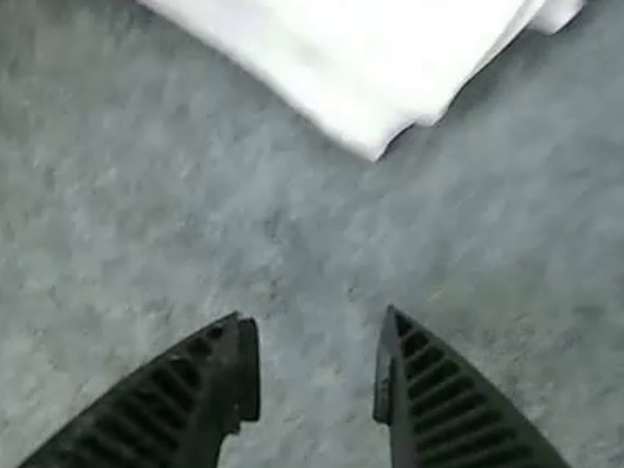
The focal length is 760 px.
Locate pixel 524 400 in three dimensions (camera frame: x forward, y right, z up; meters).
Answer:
(0.207, 0.057, -0.045)

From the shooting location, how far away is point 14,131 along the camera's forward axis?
179 millimetres

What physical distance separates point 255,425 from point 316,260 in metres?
0.047

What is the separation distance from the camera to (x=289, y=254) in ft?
0.628

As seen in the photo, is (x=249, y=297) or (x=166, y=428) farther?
(x=249, y=297)

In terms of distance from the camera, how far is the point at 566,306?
0.203m

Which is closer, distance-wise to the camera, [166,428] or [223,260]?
[166,428]

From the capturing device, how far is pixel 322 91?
0.182 metres

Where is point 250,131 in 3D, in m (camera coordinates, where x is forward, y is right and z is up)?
(0.185, -0.015, 0.025)

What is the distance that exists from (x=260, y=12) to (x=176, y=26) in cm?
2.0

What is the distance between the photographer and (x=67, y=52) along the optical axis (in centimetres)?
17.7

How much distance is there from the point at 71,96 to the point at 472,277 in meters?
0.109

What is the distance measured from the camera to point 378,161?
189 mm

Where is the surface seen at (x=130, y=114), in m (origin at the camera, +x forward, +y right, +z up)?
(0.181, -0.043, 0.028)

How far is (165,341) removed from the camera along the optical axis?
7.57 inches

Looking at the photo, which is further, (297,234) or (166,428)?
(297,234)

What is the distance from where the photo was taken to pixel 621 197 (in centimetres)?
19.9

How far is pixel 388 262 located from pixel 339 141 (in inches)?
1.32

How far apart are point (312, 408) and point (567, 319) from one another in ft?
0.236

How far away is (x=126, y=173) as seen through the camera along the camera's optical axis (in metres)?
0.183

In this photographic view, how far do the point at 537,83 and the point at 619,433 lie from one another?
10.0 cm
